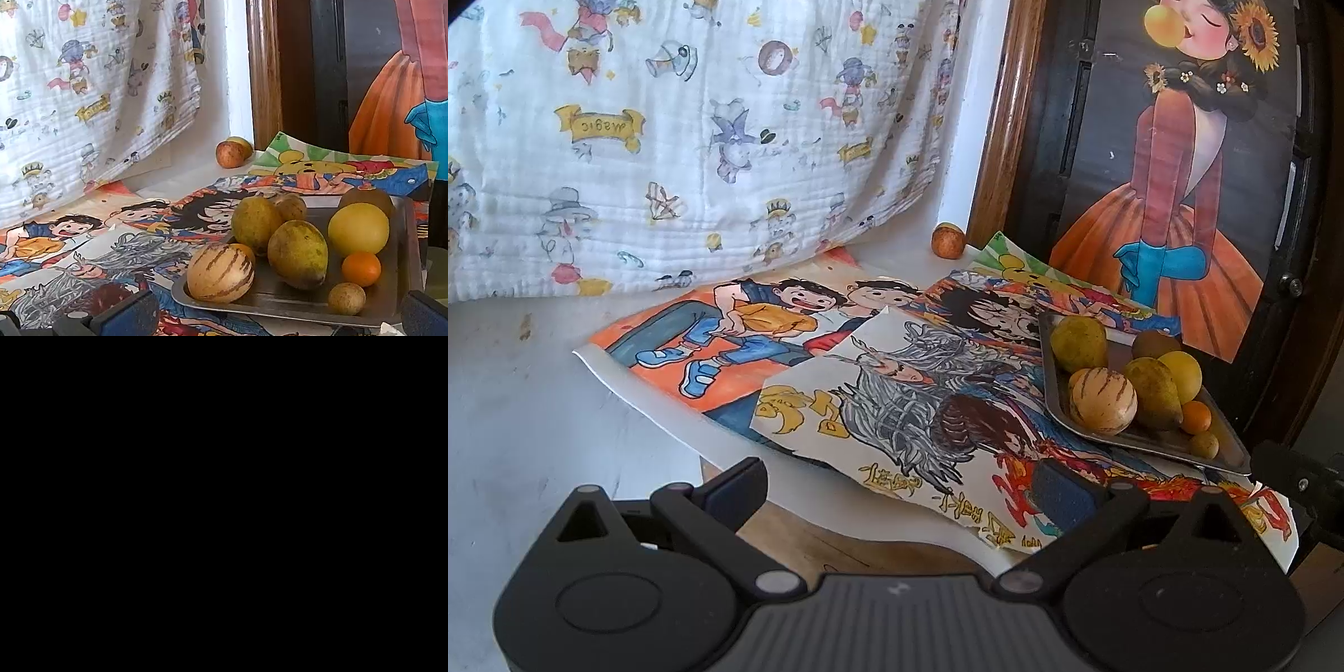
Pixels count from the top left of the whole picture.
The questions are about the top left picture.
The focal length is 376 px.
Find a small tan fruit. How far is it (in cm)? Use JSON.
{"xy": [347, 298], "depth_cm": 26.0}
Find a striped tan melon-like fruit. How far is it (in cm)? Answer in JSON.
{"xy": [220, 272], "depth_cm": 27.8}
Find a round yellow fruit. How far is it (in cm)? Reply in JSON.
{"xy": [359, 229], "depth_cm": 33.7}
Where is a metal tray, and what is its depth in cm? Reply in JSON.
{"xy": [401, 259], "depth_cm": 33.8}
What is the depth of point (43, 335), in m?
0.07
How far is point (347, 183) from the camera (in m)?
0.57
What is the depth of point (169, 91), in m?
0.66
